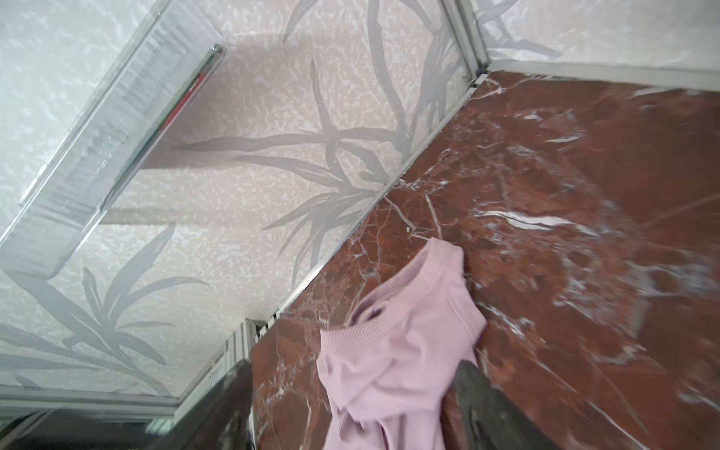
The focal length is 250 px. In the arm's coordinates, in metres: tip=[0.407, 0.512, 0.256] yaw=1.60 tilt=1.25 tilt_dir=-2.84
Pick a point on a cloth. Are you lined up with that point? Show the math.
Cloth: at (388, 361)
Where the gripper would land, going straight down: (507, 414)
Error right in the picture ≈ -0.097 m
Error up in the picture ≈ 0.050 m
Picture right, in the arm's axes = (cos(yaw), sin(yaw)) = (cos(1.60), sin(1.60)) = (-0.029, 1.000)
Picture up, in the arm's axes = (-sin(yaw), cos(yaw)) = (-1.000, -0.029)
Move = error right × picture right + error up × picture up = -0.097 × (-0.029, 1.000) + 0.050 × (-1.000, -0.029) = (-0.047, -0.098) m
New position = tip + move = (0.407, 0.512) + (-0.047, -0.098) = (0.360, 0.414) m
Distance to move = √((-0.047)² + (-0.098)²) = 0.109 m
Lined up (within 0.02 m)? 0.109 ≥ 0.02, so no
